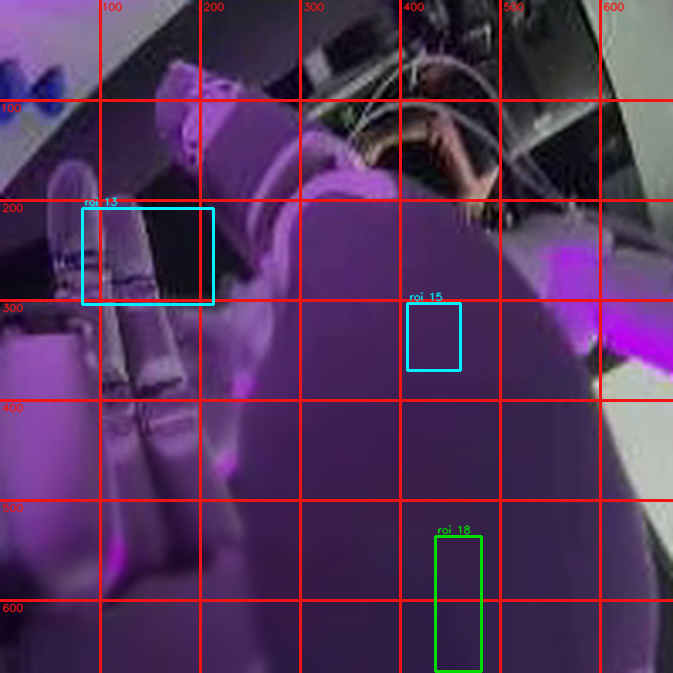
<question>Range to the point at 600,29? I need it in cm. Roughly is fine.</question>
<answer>From where the picture was taken, the point at 600,29 is about 227 cm away.</answer>
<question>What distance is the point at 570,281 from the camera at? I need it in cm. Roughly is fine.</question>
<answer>Along the camera's viewing axis, the point at 570,281 is 45 cm out.</answer>
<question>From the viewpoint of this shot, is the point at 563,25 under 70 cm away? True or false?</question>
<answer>false</answer>
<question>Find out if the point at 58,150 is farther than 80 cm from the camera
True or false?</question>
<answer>false</answer>
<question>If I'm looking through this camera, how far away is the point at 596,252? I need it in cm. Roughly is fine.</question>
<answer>Along the camera's viewing axis, the point at 596,252 is 45 cm out.</answer>
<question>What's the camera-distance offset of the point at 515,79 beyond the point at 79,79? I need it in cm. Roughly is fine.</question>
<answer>The difference in camera distance, the point at 515,79 minus the point at 79,79, is 103 cm.</answer>
